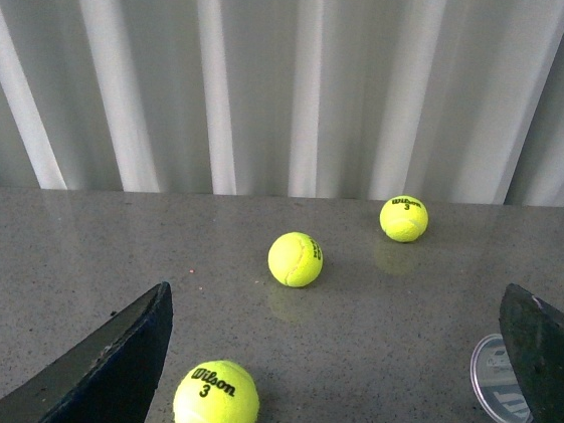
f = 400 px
In camera coordinates, the spot at (178, 205) has a depth of 0.67 m.
The estimated distance from the spot at (20, 45) to the spot at (33, 277) is 0.32 m.
From the viewpoint of this photo, the spot at (98, 349) is 0.07 m away.
The distance from the spot at (278, 34) to the spot at (228, 156) is 0.20 m.
The segment joining the spot at (178, 205) and the spot at (98, 349) has a length of 0.61 m.
The z-distance from the camera to the spot at (278, 34) is 0.58 m.
